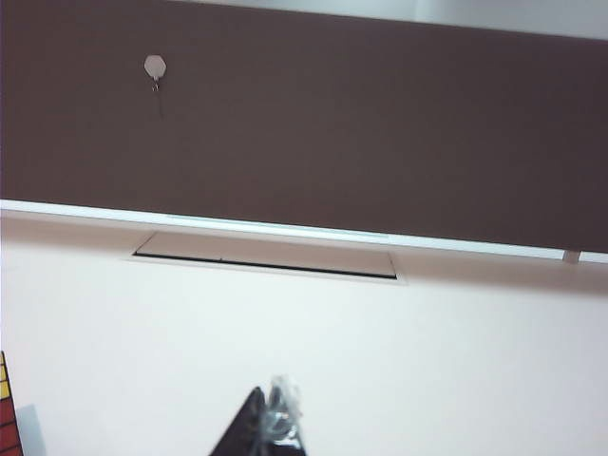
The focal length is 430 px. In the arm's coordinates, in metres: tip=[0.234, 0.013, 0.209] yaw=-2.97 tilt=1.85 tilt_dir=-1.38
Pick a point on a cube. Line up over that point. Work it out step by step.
Cube: pixel (7, 418)
Spot straight below the gripper: below the image
Error right in the image ≈ -0.170 m
Error up in the image ≈ 0.138 m
Image right, in the arm's axes = (cos(yaw), sin(yaw)) = (cos(-2.97), sin(-2.97)) = (-0.985, -0.171)
Image up, in the arm's axes = (-sin(yaw), cos(yaw)) = (0.171, -0.985)
Move = error right * image right + error up * image up = -0.170 * (-0.985, -0.171) + 0.138 * (0.171, -0.985) = (0.191, -0.107) m
Target = tip + move = (0.234, 0.013) + (0.191, -0.107) = (0.425, -0.094) m
Length of the move = sqrt(0.191^2 + (-0.107)^2) = 0.219 m
Lined up before moving (within 0.02 m)? 0.219 >= 0.02, so no
